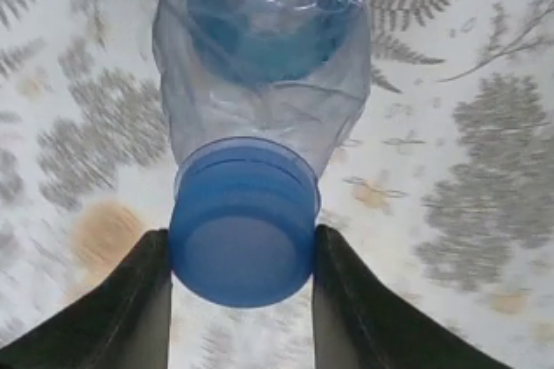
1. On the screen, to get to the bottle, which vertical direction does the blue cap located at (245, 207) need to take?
up
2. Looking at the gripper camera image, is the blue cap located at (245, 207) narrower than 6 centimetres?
yes
